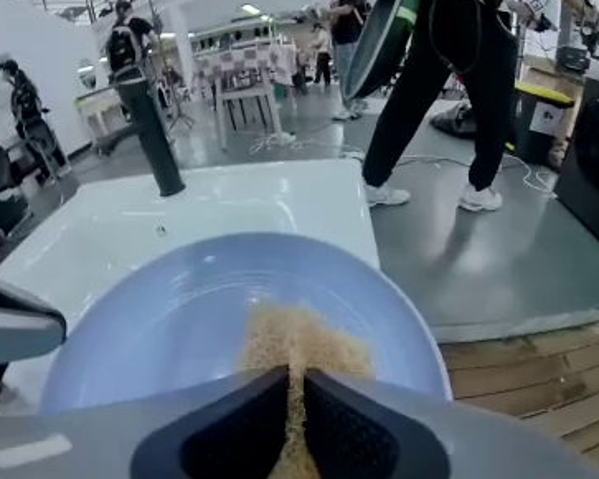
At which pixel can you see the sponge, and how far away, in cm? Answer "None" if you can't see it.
(297,337), 12 cm

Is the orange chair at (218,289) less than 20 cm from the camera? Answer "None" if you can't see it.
None

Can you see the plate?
yes

